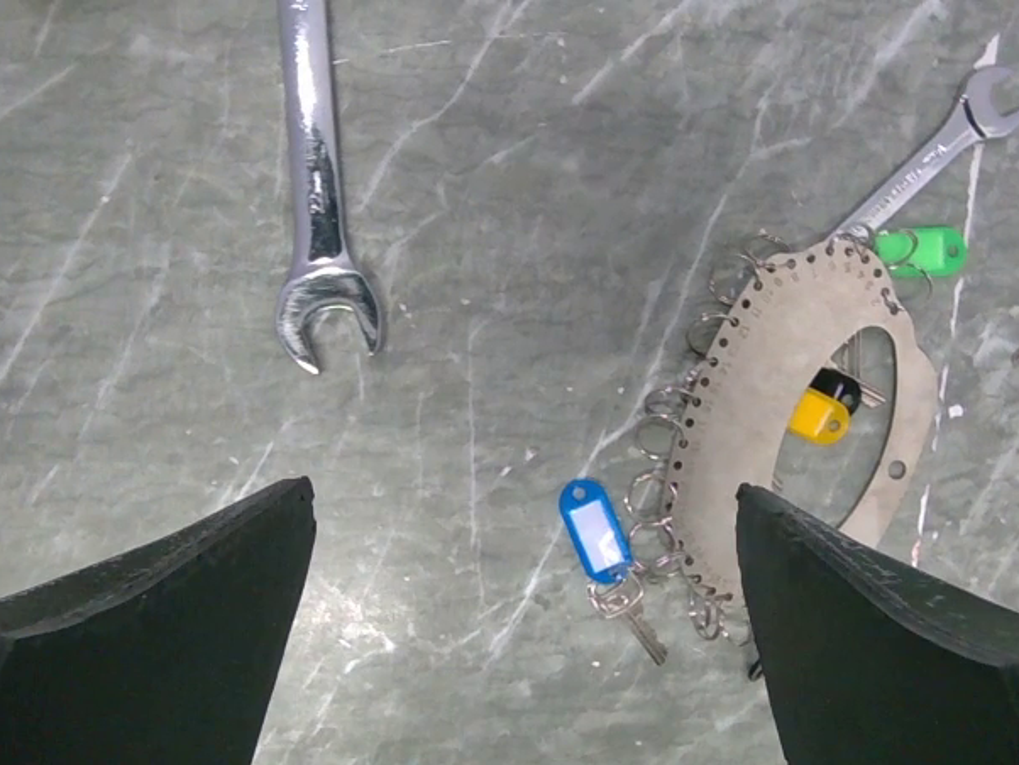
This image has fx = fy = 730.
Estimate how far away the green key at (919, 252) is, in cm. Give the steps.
Real size ≈ 4.3 cm
Edge pixels: (875, 252), (965, 252)
Size in pixels = 965 - 875 = 90 px
Distance = focal length × real size / size in pixels = 730 × 4.3 / 90 = 34.9 cm
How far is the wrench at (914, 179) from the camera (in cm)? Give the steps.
Real size ≈ 8.9 cm
Edge pixels: (857, 237), (992, 102)
Size in pixels = √((992 - 857)² + (237 - 102)²) = 191 px
Distance = focal length × real size / size in pixels = 730 × 8.9 / 191 = 34.0 cm
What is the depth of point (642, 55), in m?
0.319
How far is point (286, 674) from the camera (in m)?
0.319
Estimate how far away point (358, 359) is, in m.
0.313
